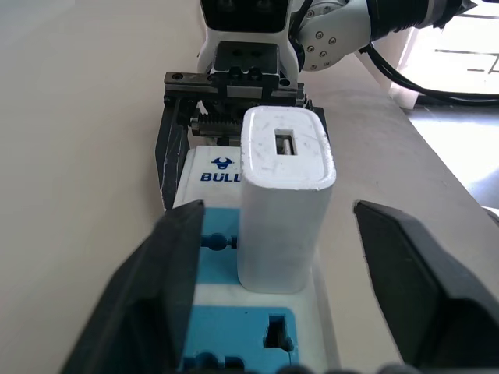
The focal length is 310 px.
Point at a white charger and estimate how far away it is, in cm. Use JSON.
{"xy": [284, 206], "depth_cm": 8.3}
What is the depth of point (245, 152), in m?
0.088
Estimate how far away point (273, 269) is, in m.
0.101
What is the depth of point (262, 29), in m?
0.170
